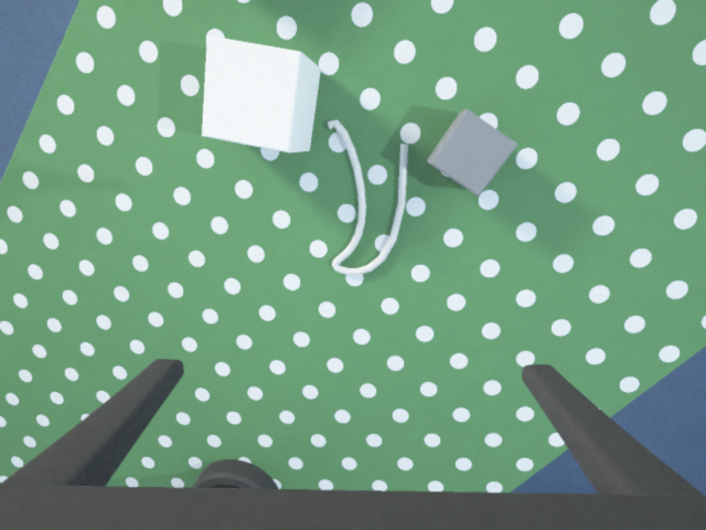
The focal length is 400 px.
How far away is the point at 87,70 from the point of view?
0.989 feet

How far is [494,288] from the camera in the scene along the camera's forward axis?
0.31 m

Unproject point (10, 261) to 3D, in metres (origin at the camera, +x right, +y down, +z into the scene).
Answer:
(-0.310, -0.003, 0.361)

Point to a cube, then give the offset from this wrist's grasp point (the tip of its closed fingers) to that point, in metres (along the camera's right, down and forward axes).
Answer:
[259, 95], offset (-0.055, -0.124, 0.145)

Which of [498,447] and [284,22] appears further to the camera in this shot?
[498,447]

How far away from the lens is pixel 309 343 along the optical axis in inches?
13.61

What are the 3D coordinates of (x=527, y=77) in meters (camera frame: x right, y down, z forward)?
(0.116, -0.124, 0.265)

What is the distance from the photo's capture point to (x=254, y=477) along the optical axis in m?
0.38

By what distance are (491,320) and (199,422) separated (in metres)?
0.29

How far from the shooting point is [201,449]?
397 millimetres

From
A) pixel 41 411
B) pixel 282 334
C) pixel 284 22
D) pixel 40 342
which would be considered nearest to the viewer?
pixel 284 22

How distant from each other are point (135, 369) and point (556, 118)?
411 millimetres

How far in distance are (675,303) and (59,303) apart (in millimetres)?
515

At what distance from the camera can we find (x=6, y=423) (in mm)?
421

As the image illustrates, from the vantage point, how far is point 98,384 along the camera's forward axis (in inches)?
15.33

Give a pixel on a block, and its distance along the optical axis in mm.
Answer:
[471,151], 247 mm

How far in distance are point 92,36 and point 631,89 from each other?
379 mm

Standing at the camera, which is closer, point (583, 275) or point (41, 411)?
point (583, 275)

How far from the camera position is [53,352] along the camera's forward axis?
0.39m
